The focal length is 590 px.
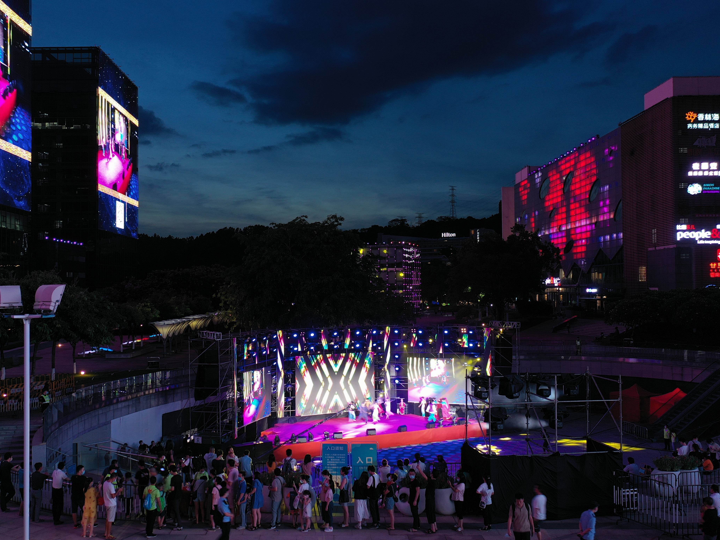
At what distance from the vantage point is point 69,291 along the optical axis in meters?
25.9

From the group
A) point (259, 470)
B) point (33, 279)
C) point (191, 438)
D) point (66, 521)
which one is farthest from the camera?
point (33, 279)

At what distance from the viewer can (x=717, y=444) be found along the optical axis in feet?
61.4

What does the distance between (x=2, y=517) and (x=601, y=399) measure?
15743mm

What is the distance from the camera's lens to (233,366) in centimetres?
2143

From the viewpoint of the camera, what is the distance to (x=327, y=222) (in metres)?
35.1

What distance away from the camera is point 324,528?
11.8 meters

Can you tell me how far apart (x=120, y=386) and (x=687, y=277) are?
62.0 meters

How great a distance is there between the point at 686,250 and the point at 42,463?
67452mm

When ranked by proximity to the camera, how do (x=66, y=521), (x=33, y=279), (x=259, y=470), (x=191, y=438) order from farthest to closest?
(x=33, y=279) → (x=191, y=438) → (x=259, y=470) → (x=66, y=521)

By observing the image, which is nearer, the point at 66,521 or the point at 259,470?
the point at 66,521

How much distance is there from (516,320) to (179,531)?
63.9 meters

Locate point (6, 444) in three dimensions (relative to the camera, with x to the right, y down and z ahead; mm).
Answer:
(-9961, 4921, 15979)

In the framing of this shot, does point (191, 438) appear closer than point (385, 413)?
Yes

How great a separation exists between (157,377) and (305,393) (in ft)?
21.2

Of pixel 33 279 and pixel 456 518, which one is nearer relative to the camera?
pixel 456 518

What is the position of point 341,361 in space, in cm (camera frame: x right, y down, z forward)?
(-88, 417, 2703)

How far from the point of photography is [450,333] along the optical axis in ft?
91.3

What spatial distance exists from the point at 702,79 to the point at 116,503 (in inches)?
2957

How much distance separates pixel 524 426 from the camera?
2729 cm

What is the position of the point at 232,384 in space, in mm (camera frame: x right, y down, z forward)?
(-4840, 4335, 22118)

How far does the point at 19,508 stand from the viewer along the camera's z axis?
38.2 ft

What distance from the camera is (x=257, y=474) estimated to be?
41.9 ft
